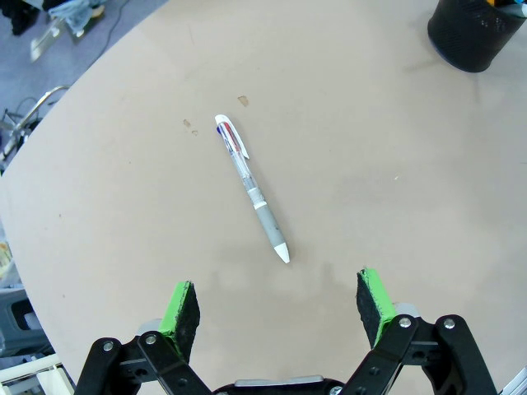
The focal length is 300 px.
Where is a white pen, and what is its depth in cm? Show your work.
Location: (251, 188)
Endpoints: (220, 114), (288, 262)
Apparent size = sqrt((288 - 220)^2 + (262 - 114)^2) = 163 px
Actual size ≈ 14.2 cm
Depth = focal length * actual size / apparent size = 300 * 14.2 / 163 = 26.1 cm
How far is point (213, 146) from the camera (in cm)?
26.5
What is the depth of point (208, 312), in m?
0.251
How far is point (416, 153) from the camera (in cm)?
23.3
